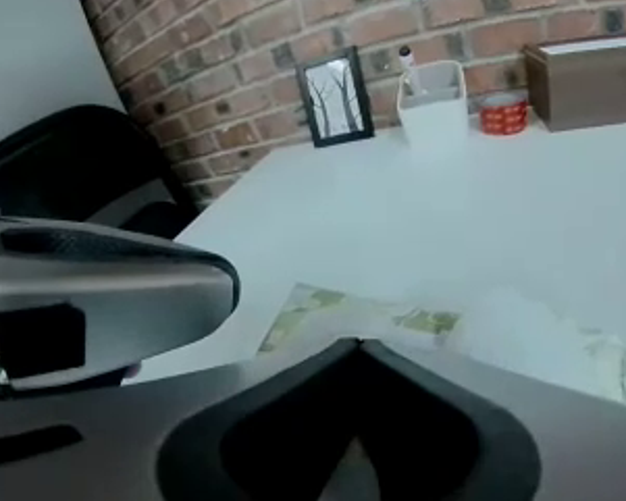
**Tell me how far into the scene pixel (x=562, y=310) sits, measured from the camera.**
15.7 cm

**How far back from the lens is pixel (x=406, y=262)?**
24.6 cm

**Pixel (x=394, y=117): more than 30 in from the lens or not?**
no

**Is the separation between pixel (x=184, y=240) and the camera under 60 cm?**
yes

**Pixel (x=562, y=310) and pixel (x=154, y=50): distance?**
80.1 cm

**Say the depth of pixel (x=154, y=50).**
57.5 cm

